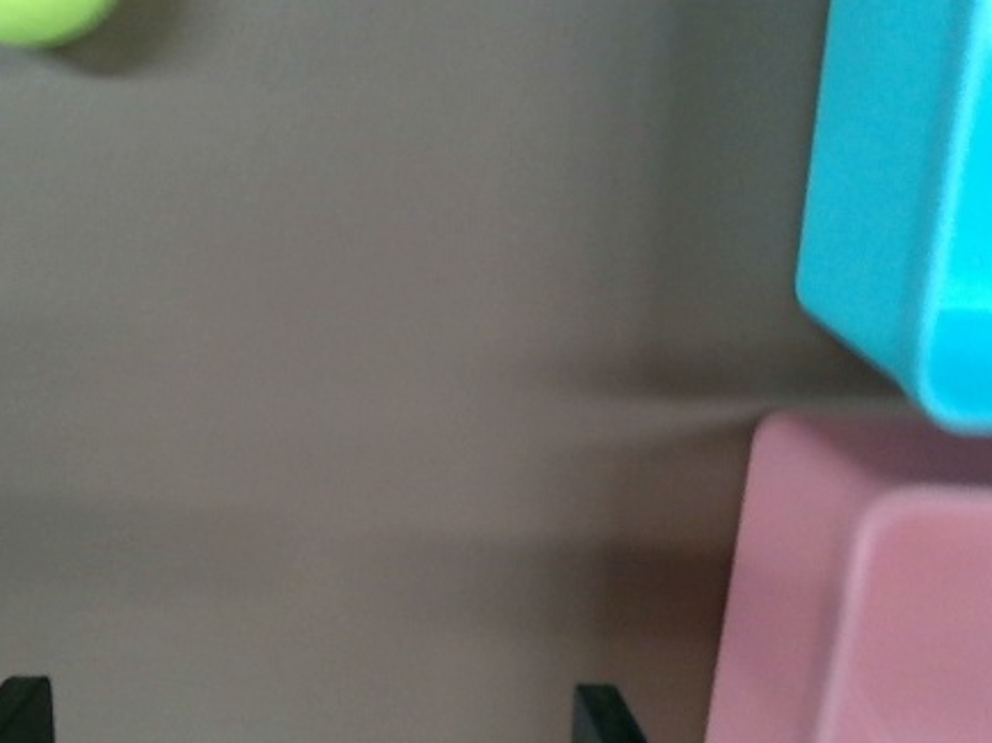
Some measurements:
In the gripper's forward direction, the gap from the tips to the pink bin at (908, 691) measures 7.8 inches.
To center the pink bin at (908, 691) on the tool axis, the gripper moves 9.4 inches to the right and 3.8 inches down.
